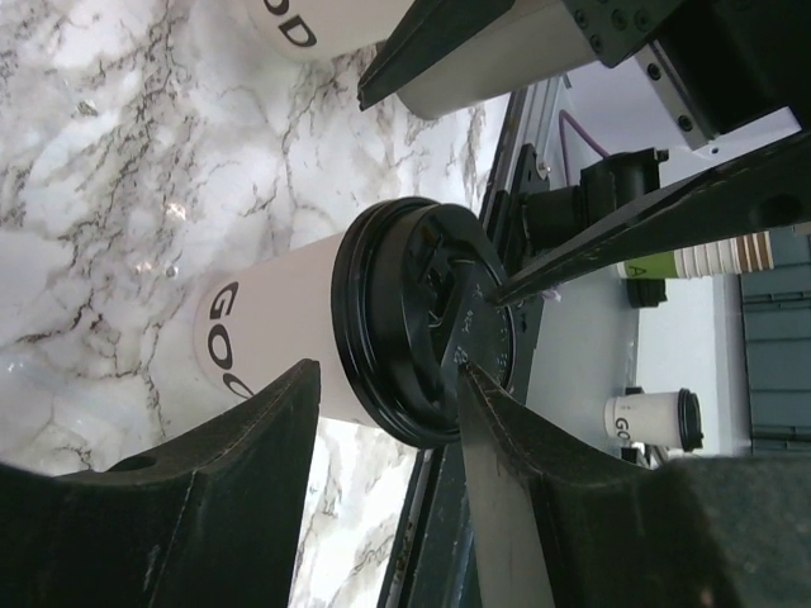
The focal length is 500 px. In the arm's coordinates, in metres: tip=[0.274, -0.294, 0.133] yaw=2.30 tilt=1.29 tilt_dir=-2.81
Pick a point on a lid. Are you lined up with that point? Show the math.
Lid: at (418, 265)
Spot straight below the gripper: (387, 372)
Error right in the picture ~ 0.007 m
Error up in the picture ~ 0.034 m
Picture right, in the arm's axes = (cos(yaw), sin(yaw)) = (cos(2.30), sin(2.30)) = (-0.666, 0.746)
Picture up, in the arm's axes = (-sin(yaw), cos(yaw)) = (-0.746, -0.666)
Move = error right * picture right + error up * picture up = 0.007 * (-0.666, 0.746) + 0.034 * (-0.746, -0.666) = (-0.030, -0.017) m
Target = tip + move = (0.274, -0.294) + (-0.030, -0.017) = (0.244, -0.311) m
Length of the move = sqrt((-0.030)**2 + (-0.017)**2) = 0.034 m
Lined up (within 0.02 m)? 0.034 >= 0.02, so no
